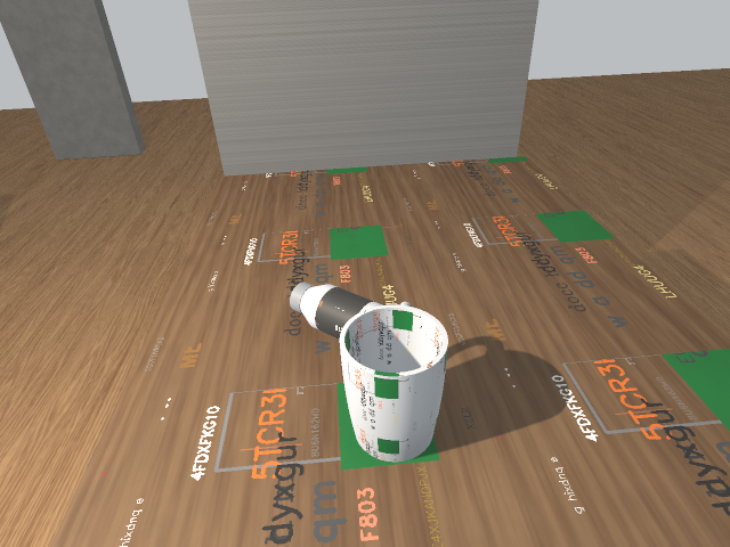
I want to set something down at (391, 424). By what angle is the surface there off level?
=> 87°
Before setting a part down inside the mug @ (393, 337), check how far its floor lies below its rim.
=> 87 mm
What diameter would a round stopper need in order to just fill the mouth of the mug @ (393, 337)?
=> 64 mm
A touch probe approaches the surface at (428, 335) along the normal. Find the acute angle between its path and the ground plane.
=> 1°
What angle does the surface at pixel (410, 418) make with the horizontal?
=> 87°
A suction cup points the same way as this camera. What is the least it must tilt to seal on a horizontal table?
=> 57°
